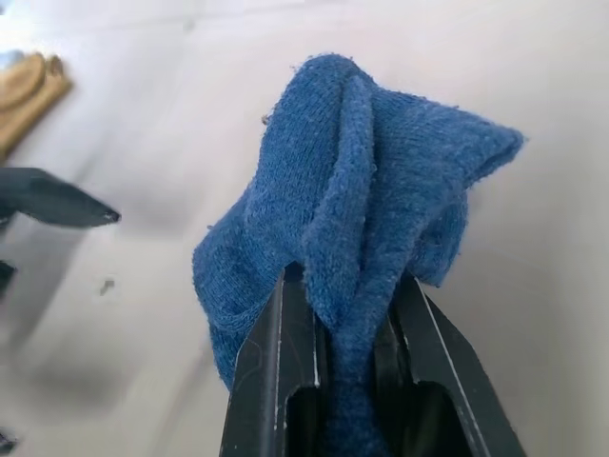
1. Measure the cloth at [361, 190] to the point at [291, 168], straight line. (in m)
Around 0.020 m, point to point.
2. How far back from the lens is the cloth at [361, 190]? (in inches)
Its depth is about 2.9 in.
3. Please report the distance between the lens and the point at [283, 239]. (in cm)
8.6 cm.
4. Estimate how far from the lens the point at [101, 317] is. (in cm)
Approximately 16.8 cm.
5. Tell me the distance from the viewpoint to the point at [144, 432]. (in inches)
5.1 in.
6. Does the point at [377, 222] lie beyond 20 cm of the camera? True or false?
false
